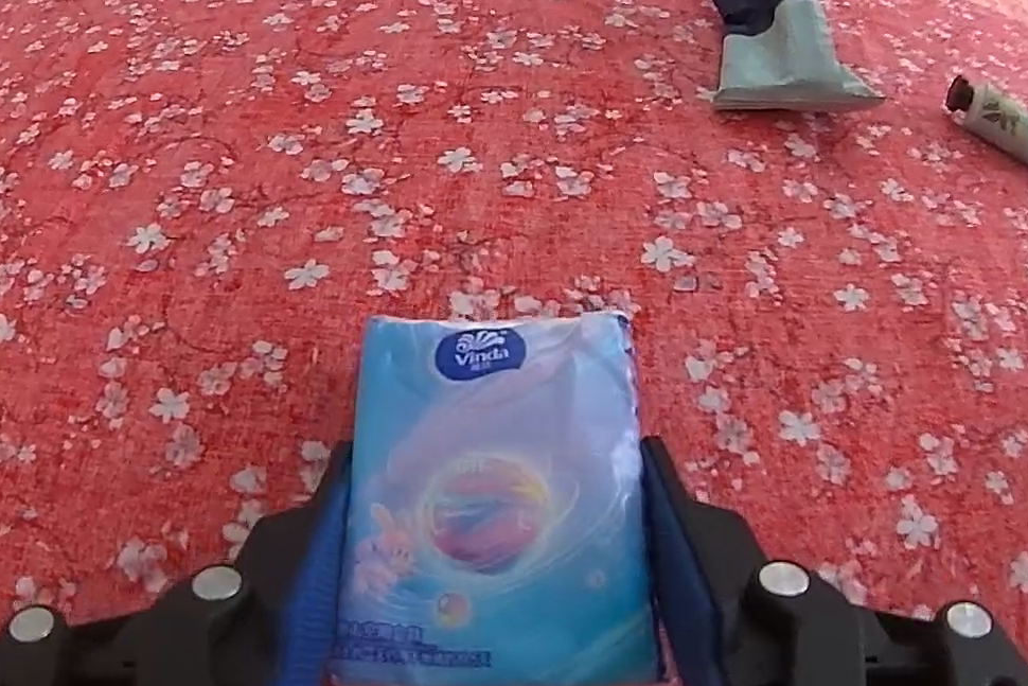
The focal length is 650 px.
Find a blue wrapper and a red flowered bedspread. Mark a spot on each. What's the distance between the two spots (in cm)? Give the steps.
Blue wrapper: pixel (497, 549), depth ≈ 9.4 cm
Red flowered bedspread: pixel (15, 305), depth ≈ 15.2 cm
Gap across the image ≈ 14.7 cm
Depth gap = 15.2 - 9.4 = 5.8 cm
Straight-line distance = √(gap across the image² + depth gap²) = √(14.7² + 5.8²) = 15.8 cm
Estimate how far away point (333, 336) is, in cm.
15.0
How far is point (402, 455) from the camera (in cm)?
10.4
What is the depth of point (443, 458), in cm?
10.3
